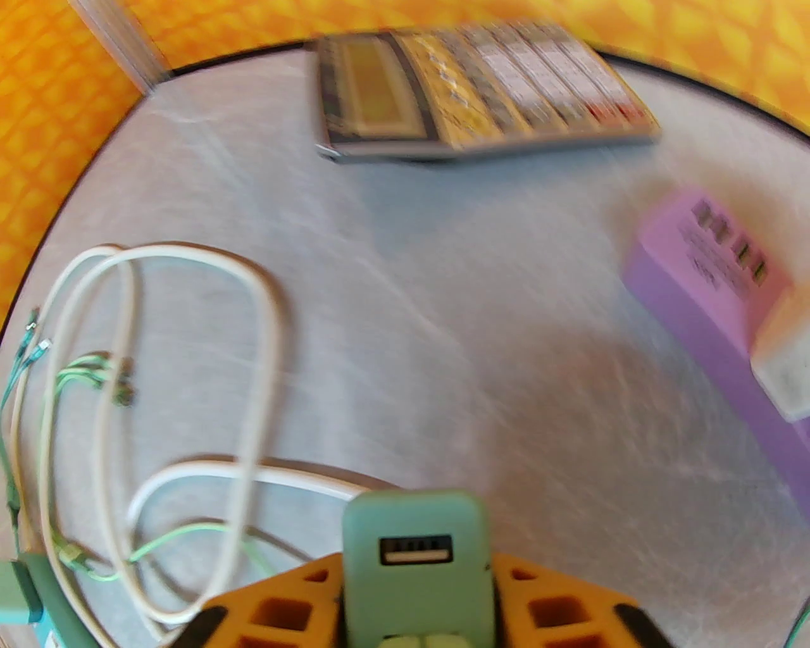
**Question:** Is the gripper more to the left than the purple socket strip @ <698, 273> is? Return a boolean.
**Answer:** True

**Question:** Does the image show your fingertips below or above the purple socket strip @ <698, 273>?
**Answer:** Below

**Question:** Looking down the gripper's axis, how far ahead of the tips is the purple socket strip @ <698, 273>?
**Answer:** Approximately 0.069 metres

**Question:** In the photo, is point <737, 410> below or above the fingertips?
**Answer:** Above

